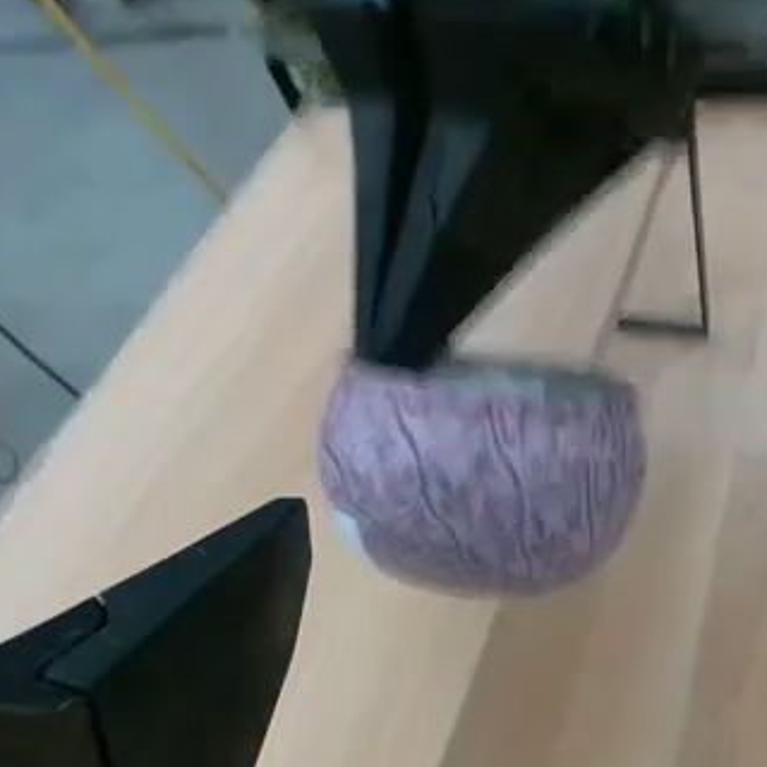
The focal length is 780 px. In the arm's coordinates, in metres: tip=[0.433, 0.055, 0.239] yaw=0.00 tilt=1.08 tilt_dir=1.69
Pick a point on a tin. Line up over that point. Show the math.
Tin: at (480, 466)
Where the gripper would land: (569, 571)
Error right in the image ≈ -0.010 m
Error up in the image ≈ 0.011 m
Image right, in the arm's axes = (cos(yaw), sin(yaw)) = (cos(0.00), sin(0.00)) = (1.000, 0.000)
Image up, in the arm's axes = (-sin(yaw), cos(yaw)) = (0.000, 1.000)
Move = error right × image right + error up × image up = -0.010 × (1.000, 0.000) + 0.011 × (0.000, 1.000) = (-0.010, 0.011) m
Target = tip + move = (0.433, 0.055) + (-0.010, 0.011) = (0.423, 0.066) m
Distance to move = √((-0.010)² + 0.011²) = 0.015 m
Lined up already (within 0.02 m)? 0.015 < 0.02, so yes
